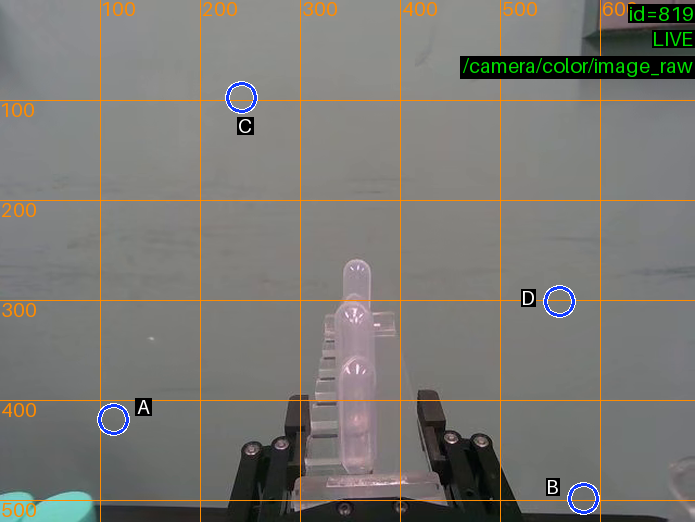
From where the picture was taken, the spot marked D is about 24.2 inches away.
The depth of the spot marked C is 22.8 inches.
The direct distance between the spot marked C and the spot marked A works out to 21.7 inches.
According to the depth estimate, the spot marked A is 27.4 inches from the camera.
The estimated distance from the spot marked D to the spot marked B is 13.7 inches.
